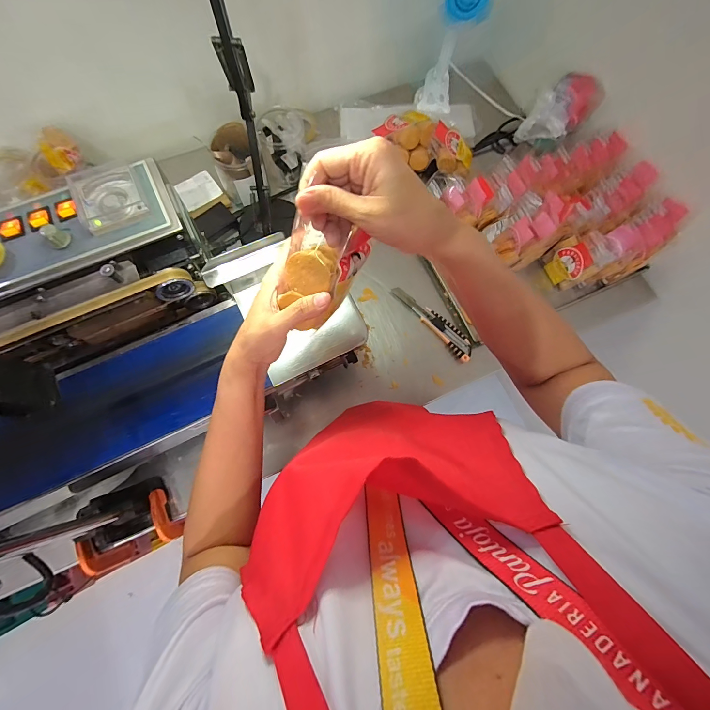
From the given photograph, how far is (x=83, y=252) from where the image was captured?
0.385m

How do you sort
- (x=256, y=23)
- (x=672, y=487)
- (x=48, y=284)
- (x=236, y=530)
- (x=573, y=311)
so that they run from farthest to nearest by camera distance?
(x=573, y=311) → (x=256, y=23) → (x=48, y=284) → (x=236, y=530) → (x=672, y=487)

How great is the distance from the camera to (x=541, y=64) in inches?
29.06

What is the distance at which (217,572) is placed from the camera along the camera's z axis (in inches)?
10.80

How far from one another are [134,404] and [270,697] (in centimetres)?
52.5

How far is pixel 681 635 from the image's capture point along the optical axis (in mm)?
152

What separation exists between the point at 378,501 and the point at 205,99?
3.108 feet

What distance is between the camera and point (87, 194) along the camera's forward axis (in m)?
0.396

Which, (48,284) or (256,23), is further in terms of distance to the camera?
(256,23)

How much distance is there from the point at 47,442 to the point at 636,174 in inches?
42.79

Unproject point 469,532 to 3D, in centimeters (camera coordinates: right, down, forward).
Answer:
(7.4, 11.5, 21.8)

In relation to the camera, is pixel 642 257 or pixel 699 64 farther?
pixel 642 257

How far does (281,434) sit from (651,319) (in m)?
0.768

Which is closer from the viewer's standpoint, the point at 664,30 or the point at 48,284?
the point at 48,284

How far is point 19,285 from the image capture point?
0.379 m

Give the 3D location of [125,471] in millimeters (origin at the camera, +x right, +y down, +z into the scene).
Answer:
(-413, 208, 581)

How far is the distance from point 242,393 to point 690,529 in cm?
32.7

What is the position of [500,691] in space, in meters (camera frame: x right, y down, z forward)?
(0.061, 0.142, 0.144)

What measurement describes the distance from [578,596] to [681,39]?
0.712 metres

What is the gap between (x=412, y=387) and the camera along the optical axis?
63.3cm

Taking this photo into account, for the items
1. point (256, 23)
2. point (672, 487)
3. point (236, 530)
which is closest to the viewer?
point (672, 487)

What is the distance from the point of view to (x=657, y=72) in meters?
0.511

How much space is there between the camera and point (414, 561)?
0.204 meters
